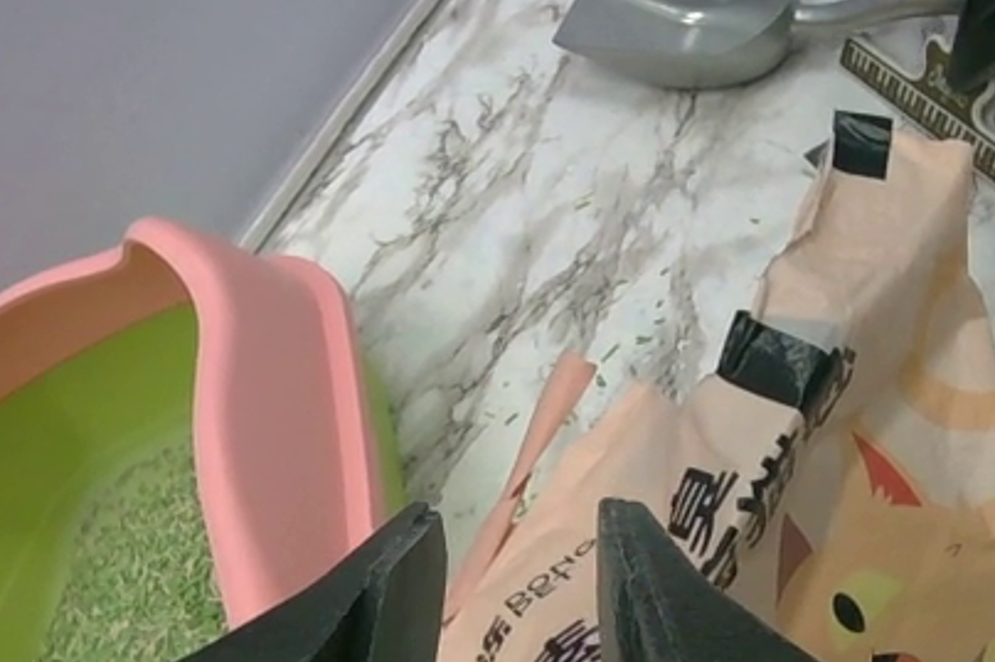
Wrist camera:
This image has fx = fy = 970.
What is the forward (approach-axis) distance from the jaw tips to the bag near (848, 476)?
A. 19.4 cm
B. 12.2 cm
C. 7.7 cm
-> C
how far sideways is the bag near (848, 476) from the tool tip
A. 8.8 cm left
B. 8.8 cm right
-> B
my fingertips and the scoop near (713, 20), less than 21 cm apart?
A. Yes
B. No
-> B
